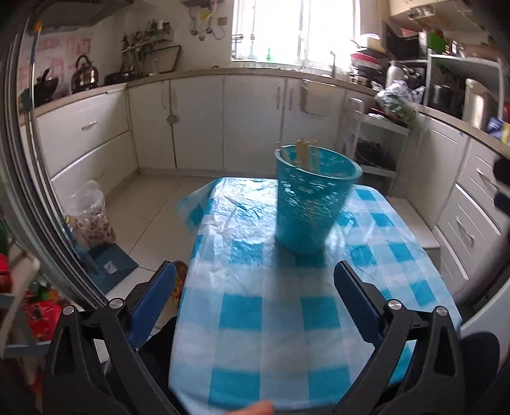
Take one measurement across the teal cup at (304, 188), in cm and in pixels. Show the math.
True size ≈ 19.0 cm
Endpoints: (278, 240), (326, 148)
Size in the image = √((326 - 278)² + (240 - 148)²) = 104 px
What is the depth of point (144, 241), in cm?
89.6
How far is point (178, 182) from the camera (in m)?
1.383
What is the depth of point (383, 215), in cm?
44.2
